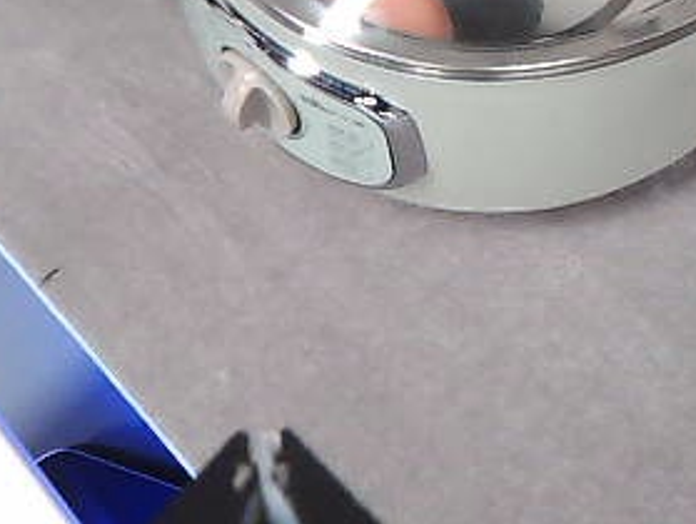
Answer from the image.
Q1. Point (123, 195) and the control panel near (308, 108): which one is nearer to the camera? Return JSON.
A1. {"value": "control panel near (308, 108)"}

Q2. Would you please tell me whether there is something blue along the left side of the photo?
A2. Yes, there is a blue object at the lower left.

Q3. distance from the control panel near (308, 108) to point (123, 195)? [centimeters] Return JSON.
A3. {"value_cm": 13.6}

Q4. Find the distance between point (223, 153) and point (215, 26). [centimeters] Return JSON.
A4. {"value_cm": 10.3}

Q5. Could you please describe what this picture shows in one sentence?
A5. A pale green, round appliance with a knob and a shiny metal rim sits on a grey surface, with a blue object at the lower left and the dark tips of a gripper at the bottom.

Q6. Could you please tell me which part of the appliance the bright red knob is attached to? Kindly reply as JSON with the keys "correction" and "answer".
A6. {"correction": "The knob is beige, not bright red.", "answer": "It is attached to the control panel on the appliance's side."}

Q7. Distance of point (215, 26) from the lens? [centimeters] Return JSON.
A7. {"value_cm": 40.0}

